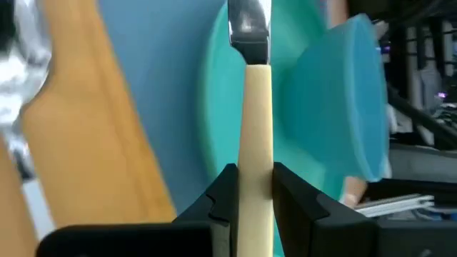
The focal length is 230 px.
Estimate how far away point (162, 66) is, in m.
0.15
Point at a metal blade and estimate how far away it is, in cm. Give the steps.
Pixel: (250, 28)
Edges: (228, 32), (269, 32)
Apparent size = 269 - 228 = 41 px
Actual size ~ 1.8 cm
Depth = focal length * actual size / apparent size = 230 * 1.8 / 41 = 10.1 cm
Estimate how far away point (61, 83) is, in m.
0.11
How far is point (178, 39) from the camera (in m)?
0.17
